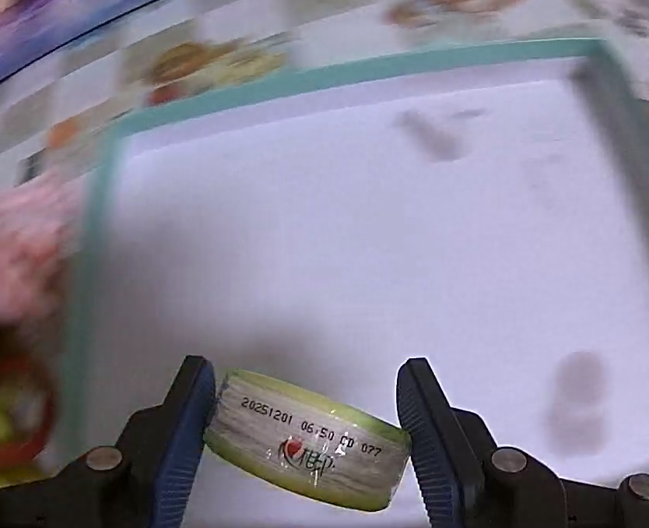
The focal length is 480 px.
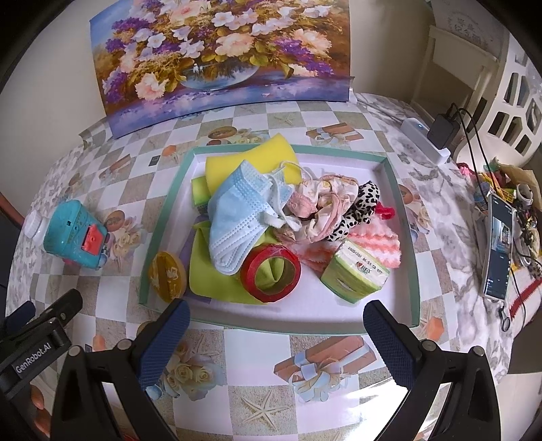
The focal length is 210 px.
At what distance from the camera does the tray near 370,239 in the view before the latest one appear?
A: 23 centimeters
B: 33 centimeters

A

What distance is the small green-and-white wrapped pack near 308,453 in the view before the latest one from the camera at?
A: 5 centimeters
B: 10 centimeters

B

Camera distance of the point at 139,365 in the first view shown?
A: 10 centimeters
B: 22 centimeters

B

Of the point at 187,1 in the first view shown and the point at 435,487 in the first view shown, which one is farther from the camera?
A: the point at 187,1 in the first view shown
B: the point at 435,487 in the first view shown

A

